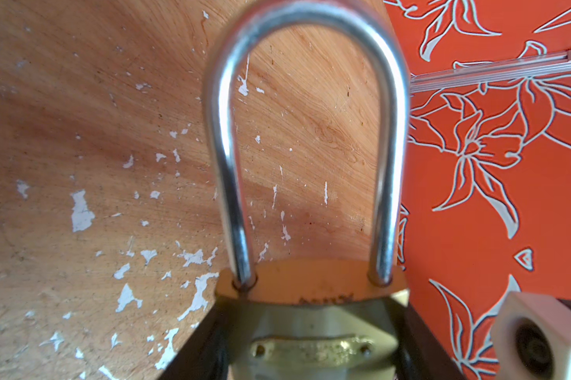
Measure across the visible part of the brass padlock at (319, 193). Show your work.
Actual size ≈ 4.8 cm
Edge pixels: (218, 193), (399, 193)
Apparent size = 399 - 218 = 181 px
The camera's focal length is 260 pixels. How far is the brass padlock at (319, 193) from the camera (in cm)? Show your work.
Depth = focal length × actual size / apparent size = 260 × 4.8 / 181 = 6.9 cm
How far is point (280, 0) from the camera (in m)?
0.057
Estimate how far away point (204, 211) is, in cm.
19.8
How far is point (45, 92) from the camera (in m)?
0.126
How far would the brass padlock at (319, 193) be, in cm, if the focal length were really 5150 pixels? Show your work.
Depth = focal length × actual size / apparent size = 5150 × 4.8 / 181 = 136.6 cm
